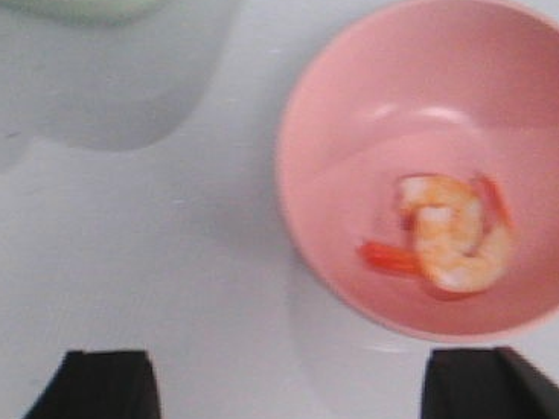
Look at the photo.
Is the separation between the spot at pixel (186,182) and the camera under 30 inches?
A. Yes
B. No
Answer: A.
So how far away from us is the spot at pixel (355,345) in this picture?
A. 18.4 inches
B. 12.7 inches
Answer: B.
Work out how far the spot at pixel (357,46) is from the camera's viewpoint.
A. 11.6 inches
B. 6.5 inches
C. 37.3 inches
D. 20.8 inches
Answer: A.
